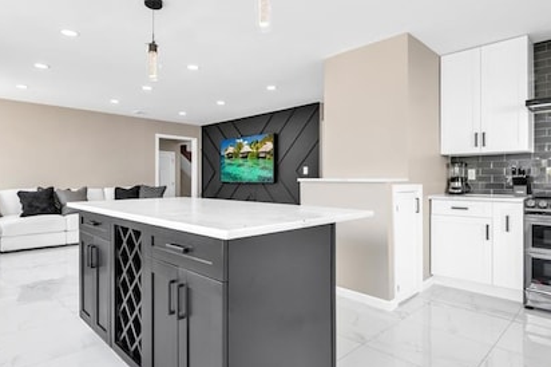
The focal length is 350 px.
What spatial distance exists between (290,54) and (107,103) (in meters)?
4.17

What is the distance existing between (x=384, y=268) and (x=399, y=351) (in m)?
0.83

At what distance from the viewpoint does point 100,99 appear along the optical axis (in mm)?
6099

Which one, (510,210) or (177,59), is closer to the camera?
(510,210)

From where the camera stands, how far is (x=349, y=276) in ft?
10.9

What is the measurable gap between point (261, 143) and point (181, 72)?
121 inches

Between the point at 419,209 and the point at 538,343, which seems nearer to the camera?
the point at 538,343

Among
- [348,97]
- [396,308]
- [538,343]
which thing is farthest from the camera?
[348,97]

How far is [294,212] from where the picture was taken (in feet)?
5.73

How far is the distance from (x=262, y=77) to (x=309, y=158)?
87.2 inches

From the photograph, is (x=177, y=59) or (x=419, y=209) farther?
(x=177, y=59)

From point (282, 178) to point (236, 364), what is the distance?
19.4 ft

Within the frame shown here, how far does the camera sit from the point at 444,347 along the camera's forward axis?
2366 millimetres

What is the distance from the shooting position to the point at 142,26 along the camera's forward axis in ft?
10.3

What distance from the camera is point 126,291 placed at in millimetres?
2035

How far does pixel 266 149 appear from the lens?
733cm

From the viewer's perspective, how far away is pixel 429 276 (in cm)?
364

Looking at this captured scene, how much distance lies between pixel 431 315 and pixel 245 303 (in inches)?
86.5

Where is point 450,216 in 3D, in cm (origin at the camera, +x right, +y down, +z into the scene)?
(174, 32, 351)

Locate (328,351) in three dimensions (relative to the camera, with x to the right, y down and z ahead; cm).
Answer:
(25, 81, 171)

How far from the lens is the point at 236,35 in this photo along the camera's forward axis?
338 centimetres

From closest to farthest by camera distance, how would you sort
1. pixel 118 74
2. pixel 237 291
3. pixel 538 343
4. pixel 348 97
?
pixel 237 291, pixel 538 343, pixel 348 97, pixel 118 74

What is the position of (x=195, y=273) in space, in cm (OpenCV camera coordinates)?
(-32, 36, 141)
